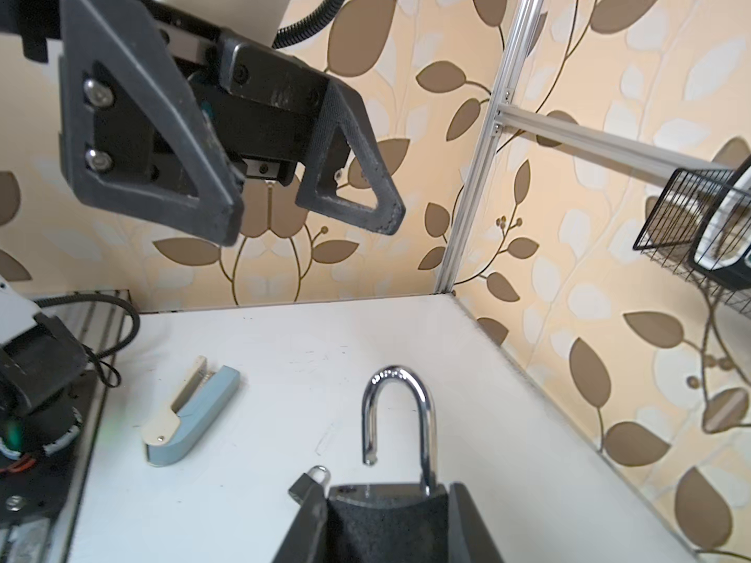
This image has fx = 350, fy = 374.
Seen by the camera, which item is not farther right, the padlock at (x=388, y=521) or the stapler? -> The stapler.
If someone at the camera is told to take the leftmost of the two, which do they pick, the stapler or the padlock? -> The stapler.
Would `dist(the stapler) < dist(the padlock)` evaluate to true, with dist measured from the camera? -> No.
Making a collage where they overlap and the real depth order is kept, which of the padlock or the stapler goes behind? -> The stapler.
